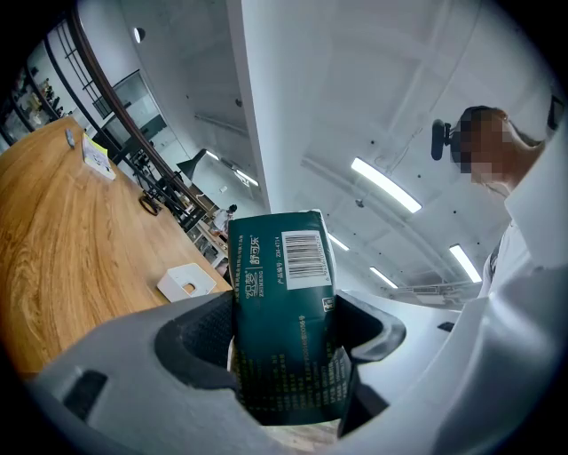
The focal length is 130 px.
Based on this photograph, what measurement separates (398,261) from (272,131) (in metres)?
4.742

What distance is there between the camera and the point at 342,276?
15.603 ft

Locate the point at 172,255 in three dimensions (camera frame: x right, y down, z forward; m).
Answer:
(-0.476, 0.126, 0.470)

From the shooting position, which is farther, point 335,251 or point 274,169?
point 335,251

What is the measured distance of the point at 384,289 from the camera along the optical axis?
179.03 inches

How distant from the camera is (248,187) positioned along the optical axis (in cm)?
529.8

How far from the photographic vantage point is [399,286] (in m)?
3.647

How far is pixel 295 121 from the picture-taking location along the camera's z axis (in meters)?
1.925

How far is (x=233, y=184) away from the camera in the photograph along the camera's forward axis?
5949 millimetres

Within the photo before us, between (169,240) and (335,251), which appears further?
(335,251)

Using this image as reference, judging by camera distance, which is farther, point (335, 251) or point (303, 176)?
point (335, 251)

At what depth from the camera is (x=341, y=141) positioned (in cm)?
229.3

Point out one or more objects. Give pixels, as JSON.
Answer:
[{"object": "packet", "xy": [284, 294]}]

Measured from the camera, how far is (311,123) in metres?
2.262

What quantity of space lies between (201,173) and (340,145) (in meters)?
6.614

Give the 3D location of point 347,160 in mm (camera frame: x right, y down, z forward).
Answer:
(1337, -1389, 2518)

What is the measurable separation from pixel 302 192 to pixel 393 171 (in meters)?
2.648

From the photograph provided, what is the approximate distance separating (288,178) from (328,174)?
0.967 meters
